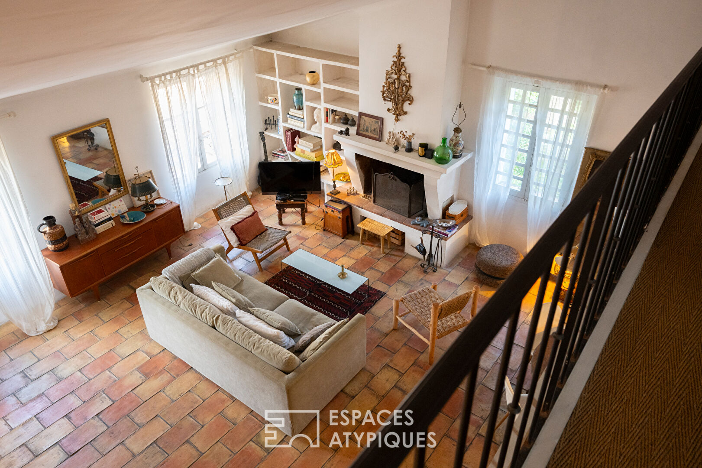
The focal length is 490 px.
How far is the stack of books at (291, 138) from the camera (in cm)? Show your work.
Edges: (292, 128), (292, 151)
True size ≈ 36.8 cm
Size in pixels = 151 - 128 = 23 px
Distance = focal length * true size / size in pixels = 490 * 36.8 / 23 = 784.0 cm
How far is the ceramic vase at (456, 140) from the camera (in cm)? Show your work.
Edges: (456, 126), (456, 158)
True size ≈ 38.2 cm
Size in pixels = 158 - 126 = 32 px
Distance = focal length * true size / size in pixels = 490 * 38.2 / 32 = 584.9 cm
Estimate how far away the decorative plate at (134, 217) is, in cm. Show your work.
Edges: (120, 218), (145, 215)
True size ≈ 32.1 cm
Size in pixels = sqrt((145 - 120)^2 + (218 - 215)^2) = 25 px
Distance = focal length * true size / size in pixels = 490 * 32.1 / 25 = 629.2 cm
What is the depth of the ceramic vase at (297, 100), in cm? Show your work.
Edges: (297, 87), (298, 110)
True size ≈ 34.3 cm
Size in pixels = sqrt((298 - 297)^2 + (110 - 87)^2) = 23 px
Distance = focal length * true size / size in pixels = 490 * 34.3 / 23 = 730.7 cm
